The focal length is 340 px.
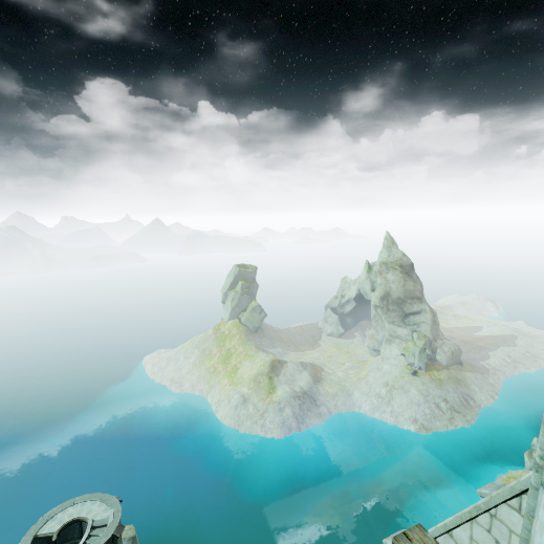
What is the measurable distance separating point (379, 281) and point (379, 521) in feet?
149

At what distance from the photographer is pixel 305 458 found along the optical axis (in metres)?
58.5

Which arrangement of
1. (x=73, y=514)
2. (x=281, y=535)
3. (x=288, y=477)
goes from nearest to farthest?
(x=73, y=514) < (x=281, y=535) < (x=288, y=477)

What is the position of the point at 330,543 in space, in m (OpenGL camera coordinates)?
(8.52, -38.23, -49.60)

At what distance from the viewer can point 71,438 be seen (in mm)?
72156

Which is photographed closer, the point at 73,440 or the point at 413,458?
the point at 413,458

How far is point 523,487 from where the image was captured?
628 centimetres

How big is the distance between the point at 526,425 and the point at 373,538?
123ft

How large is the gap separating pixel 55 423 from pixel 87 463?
17.8 metres

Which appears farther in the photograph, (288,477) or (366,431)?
(366,431)

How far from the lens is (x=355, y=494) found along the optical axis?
53113 mm

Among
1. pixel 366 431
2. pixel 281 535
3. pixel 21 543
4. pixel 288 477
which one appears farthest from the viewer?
pixel 366 431

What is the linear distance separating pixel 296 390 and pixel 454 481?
2953 centimetres

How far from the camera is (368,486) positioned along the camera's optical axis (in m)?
54.6

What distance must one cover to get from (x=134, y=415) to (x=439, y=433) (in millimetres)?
62049

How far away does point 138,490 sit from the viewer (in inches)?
2416

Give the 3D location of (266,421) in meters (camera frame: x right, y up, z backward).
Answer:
(-0.67, -27.31, -63.46)

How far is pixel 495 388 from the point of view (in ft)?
234

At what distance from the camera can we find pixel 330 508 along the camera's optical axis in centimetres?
5301

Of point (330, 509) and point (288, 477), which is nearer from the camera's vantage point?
point (330, 509)

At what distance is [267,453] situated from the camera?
195 feet

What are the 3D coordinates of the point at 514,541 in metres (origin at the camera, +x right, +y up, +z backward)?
(4.77, -5.27, -6.66)

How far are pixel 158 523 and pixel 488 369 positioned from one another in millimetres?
72909
